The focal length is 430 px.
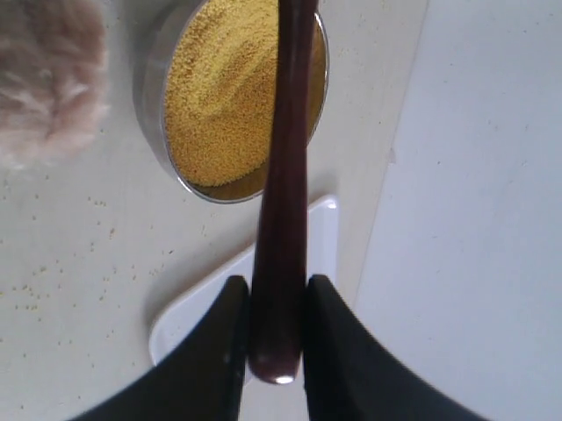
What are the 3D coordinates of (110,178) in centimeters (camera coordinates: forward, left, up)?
(28.8, 11.2, 0.9)

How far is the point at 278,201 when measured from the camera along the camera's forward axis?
110 mm

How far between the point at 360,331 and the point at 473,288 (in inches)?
20.50

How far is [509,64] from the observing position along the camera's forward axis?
17.76 inches

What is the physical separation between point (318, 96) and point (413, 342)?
464 millimetres

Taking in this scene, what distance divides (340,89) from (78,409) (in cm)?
36.7

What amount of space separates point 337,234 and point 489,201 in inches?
7.05

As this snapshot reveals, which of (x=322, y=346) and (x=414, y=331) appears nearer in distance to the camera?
(x=322, y=346)

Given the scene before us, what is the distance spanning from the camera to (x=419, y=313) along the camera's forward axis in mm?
616

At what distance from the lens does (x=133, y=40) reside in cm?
26.4

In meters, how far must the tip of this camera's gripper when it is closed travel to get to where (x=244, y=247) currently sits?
0.306

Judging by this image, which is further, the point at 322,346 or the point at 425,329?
the point at 425,329

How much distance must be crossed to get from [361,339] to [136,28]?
242 mm

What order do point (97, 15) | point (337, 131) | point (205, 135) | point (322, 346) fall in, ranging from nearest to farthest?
point (322, 346)
point (97, 15)
point (205, 135)
point (337, 131)

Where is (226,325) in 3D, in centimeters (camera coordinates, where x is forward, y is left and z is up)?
(8.8, 1.1, -2.7)

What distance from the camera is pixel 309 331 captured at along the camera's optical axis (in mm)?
99

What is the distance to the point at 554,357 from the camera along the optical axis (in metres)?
0.497

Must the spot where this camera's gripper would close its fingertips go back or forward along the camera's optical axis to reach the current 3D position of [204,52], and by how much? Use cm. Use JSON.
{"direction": "forward", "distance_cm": 12.3}

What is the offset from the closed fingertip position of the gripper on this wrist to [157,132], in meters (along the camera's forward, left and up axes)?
(0.109, 0.064, 0.064)

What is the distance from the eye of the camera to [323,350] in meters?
0.085

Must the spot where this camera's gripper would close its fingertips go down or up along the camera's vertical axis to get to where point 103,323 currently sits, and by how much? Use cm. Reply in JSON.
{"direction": "down", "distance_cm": 6.8}

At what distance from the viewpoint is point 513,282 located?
1.670 ft

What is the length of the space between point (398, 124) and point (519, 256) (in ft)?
0.690

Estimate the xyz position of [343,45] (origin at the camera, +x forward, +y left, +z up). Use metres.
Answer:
(0.420, -0.062, 0.142)

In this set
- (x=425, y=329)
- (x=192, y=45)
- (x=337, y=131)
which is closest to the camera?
(x=192, y=45)

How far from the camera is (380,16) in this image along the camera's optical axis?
44.7 centimetres

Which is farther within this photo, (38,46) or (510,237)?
(510,237)
